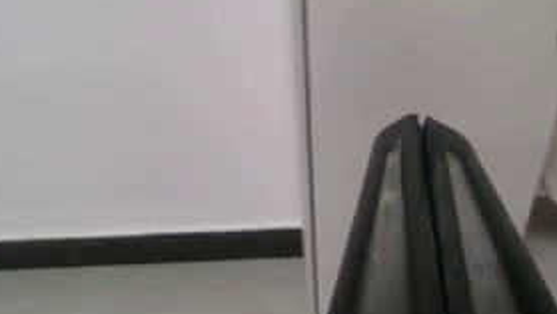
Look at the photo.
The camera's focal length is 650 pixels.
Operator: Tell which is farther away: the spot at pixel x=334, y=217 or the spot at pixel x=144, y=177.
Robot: spot at pixel x=144, y=177
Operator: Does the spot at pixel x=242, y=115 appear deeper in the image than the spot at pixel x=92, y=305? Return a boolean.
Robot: False
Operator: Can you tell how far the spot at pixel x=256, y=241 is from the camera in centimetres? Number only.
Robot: 108
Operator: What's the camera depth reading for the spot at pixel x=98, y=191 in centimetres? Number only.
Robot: 102
